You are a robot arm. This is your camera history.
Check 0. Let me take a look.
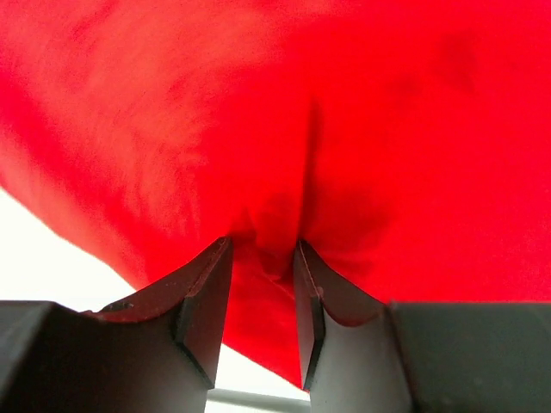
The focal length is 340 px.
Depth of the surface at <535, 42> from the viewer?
About 10.0 centimeters.

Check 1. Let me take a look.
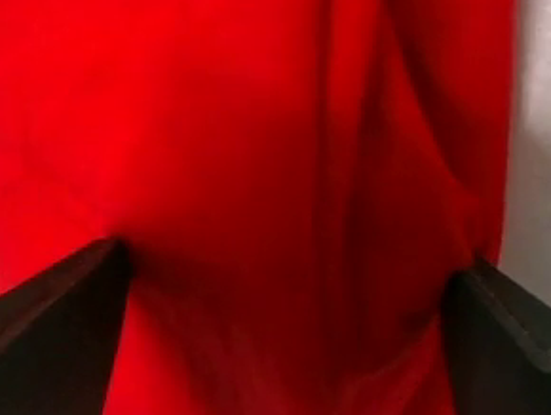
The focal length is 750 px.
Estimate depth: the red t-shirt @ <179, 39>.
Approximately 12.1 centimeters.

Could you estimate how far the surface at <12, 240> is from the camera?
That's 17.7 centimeters.

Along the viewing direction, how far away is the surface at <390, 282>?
The camera is 13.0 centimeters from the surface at <390, 282>.

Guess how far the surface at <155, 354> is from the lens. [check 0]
The camera is 5.7 centimeters from the surface at <155, 354>.

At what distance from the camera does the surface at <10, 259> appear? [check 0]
Close to 19.2 centimeters.

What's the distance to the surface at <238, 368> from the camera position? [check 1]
Its depth is about 15.1 centimeters.

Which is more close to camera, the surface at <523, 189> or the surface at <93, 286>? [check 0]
The surface at <523, 189> is nearer the lens.

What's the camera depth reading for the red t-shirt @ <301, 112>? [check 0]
It's about 12.0 centimeters away.

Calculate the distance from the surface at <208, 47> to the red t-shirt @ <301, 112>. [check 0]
I get 3.9 centimeters.

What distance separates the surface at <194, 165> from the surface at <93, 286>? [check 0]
I get 11.5 centimeters.

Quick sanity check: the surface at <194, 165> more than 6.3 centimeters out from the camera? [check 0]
yep

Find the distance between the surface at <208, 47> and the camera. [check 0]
It's about 11.6 centimeters away.

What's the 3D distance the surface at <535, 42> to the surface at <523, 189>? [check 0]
About 4.9 centimeters.

